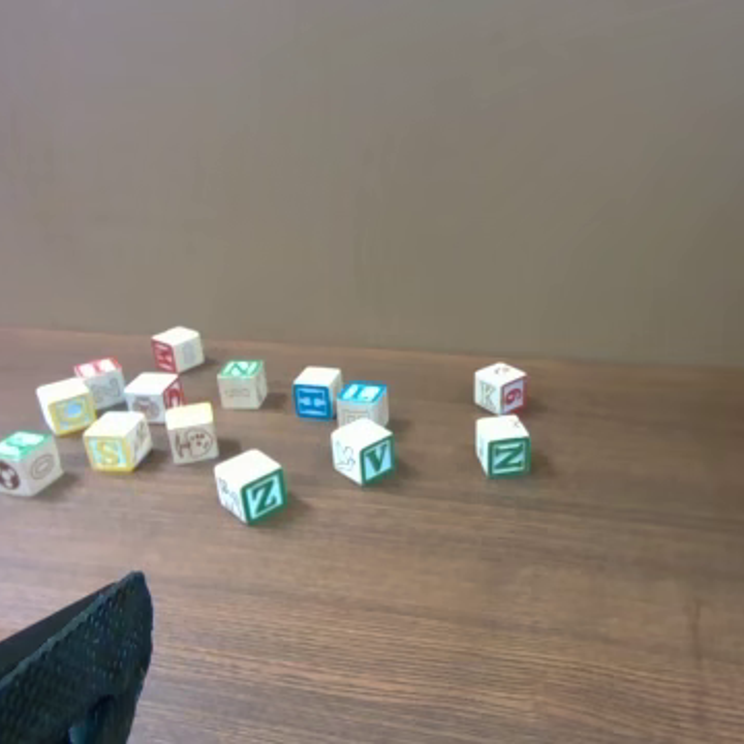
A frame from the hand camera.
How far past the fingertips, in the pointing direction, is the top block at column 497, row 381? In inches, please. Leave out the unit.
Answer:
16.0
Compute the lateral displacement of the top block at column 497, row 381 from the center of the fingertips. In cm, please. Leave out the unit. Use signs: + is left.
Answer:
-1.5
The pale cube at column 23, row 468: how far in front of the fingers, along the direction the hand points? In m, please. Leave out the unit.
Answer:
0.291
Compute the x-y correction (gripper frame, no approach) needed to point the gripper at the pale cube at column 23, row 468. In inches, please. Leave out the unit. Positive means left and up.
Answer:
(11.6, -6.5)
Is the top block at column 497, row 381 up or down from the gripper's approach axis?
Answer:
down
